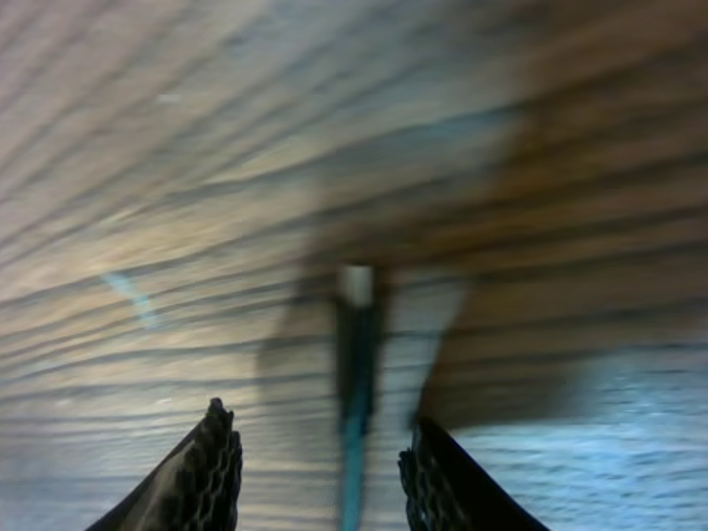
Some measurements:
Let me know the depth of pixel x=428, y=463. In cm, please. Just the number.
8.0
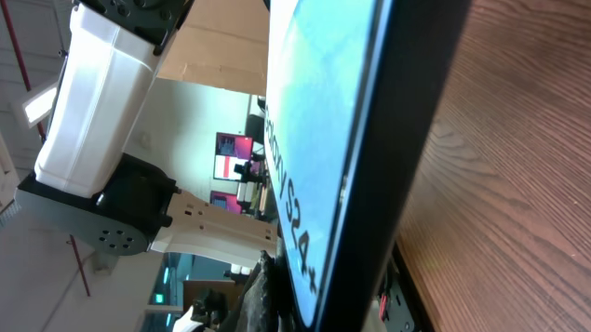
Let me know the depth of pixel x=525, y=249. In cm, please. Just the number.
27.8
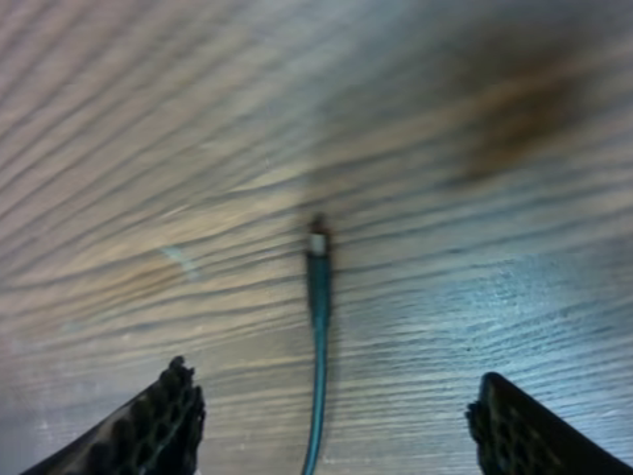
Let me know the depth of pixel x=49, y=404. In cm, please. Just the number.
24.5
